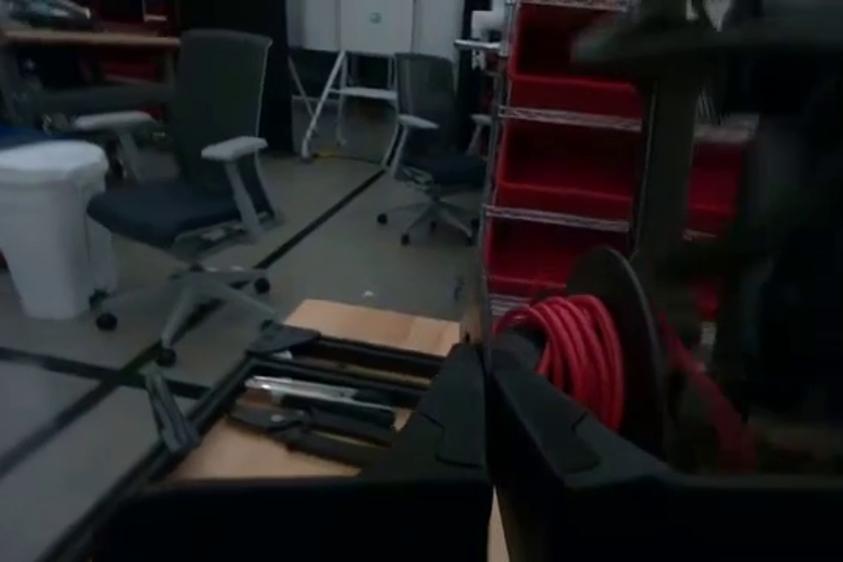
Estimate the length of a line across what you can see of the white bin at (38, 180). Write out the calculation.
Physical span ≈ 66.0 cm
Edge pixels: (30, 146), (65, 319)
Span in pixels = sqrt((65 - 30)^2 + (319 - 146)^2) = 177 px
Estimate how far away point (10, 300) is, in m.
2.065
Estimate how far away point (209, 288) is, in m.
2.005
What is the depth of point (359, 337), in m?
0.604
